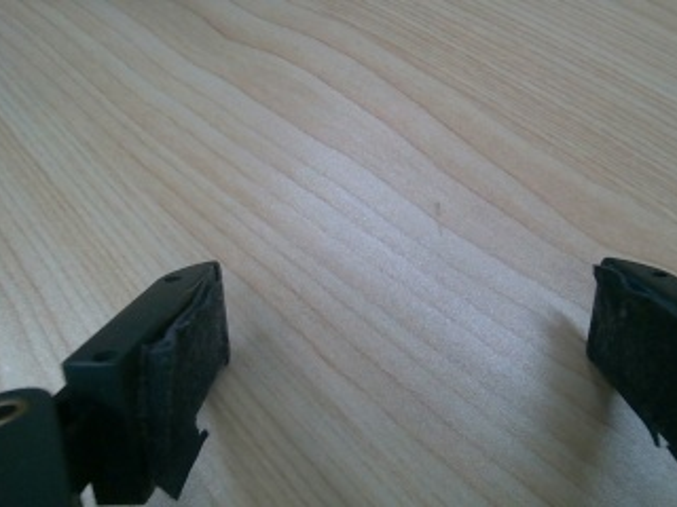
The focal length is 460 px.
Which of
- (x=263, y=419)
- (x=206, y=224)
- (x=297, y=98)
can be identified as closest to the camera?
(x=263, y=419)

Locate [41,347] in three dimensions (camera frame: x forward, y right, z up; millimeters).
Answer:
(113, -70, -22)

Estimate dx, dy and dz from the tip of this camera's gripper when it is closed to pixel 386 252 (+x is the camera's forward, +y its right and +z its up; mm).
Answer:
(10, -4, 7)

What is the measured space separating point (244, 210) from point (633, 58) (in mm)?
143

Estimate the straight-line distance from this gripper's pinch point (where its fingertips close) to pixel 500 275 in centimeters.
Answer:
2.6

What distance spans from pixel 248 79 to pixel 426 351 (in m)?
0.105

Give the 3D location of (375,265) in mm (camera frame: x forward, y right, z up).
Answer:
(120, 10, -3)

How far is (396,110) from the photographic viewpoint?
145 millimetres

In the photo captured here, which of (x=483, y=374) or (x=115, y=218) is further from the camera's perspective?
(x=115, y=218)

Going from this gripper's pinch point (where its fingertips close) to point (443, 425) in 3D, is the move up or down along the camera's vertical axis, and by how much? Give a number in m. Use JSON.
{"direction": "down", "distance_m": 0.032}

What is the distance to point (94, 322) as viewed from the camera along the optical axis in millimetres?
115

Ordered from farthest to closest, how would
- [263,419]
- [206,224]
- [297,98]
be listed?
[297,98] > [206,224] > [263,419]

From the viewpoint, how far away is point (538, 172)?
0.433 feet

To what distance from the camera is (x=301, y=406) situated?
105 mm

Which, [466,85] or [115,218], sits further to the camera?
[466,85]

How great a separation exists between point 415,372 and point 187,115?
0.341 feet

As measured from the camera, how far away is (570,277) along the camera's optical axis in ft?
0.381

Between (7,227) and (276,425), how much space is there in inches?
3.60

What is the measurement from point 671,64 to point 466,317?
0.124m

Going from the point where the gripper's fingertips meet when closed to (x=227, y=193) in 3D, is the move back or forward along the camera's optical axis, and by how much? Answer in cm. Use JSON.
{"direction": "forward", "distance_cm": 2.0}

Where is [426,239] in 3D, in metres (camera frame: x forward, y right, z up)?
(0.123, 0.024, 0.004)

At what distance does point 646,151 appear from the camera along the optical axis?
134 mm

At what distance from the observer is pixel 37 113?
148 millimetres

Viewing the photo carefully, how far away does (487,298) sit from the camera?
0.115 metres

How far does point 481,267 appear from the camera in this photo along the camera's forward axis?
119mm

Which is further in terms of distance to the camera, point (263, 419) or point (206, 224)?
point (206, 224)

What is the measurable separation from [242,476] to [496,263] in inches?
3.11
